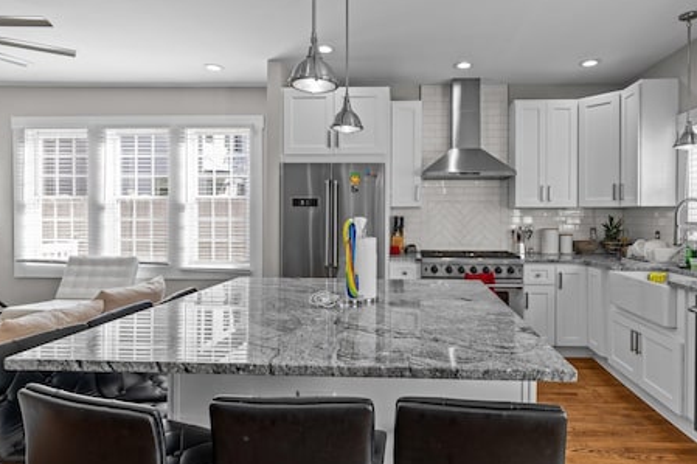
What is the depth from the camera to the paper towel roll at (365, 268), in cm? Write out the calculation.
Edge pixels: (366, 236), (366, 300)
Real size across the view ≈ 26.4 cm
Size in pixels = 300 - 236 = 64 px
Focal length ≈ 480 px
Distance from the camera = focal length × real size / size in pixels = 480 × 26.4 / 64 = 198.0 cm
